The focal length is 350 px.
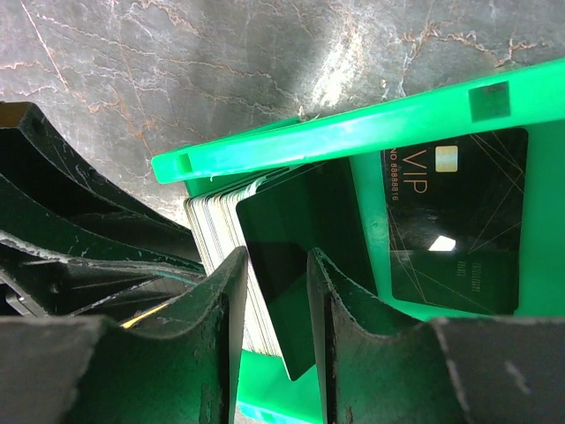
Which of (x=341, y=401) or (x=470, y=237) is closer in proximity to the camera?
(x=341, y=401)

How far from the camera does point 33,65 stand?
27.4 centimetres

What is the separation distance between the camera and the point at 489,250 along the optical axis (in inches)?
5.79

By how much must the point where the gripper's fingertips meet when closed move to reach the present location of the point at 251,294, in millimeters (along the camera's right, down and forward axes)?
(-12, 20, 9)

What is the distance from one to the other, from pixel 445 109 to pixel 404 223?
8.8 centimetres

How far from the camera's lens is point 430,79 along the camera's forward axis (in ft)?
0.461

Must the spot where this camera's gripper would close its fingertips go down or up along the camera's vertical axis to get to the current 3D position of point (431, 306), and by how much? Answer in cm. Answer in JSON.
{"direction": "down", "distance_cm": 2.8}

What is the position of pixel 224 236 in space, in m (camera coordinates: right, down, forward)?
(-0.025, 0.010, 0.155)

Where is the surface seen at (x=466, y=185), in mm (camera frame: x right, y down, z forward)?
(76, -11, 141)

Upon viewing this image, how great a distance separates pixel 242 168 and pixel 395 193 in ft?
0.256

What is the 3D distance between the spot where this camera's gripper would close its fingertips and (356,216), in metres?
0.046

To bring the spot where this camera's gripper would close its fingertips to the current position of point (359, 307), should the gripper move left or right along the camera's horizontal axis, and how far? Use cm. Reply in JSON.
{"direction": "right", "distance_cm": 2.1}

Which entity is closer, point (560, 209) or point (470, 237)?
point (560, 209)

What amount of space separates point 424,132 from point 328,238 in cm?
8.2

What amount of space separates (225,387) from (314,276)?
4.5cm

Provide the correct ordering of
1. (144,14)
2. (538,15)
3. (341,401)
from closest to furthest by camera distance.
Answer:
(341,401)
(538,15)
(144,14)

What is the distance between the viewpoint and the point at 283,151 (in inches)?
4.08

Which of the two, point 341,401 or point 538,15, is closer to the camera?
point 341,401

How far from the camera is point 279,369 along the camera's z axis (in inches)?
6.47

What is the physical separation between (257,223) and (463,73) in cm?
10.0

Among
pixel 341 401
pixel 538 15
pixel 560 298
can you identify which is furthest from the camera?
pixel 560 298

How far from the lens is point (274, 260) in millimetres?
144

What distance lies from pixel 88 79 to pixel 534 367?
0.291 meters

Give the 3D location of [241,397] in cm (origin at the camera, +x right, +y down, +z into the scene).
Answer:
(-1.8, 8.5, 15.7)

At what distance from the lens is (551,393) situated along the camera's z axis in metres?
0.030

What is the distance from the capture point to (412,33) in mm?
138

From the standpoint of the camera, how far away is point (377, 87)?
152mm
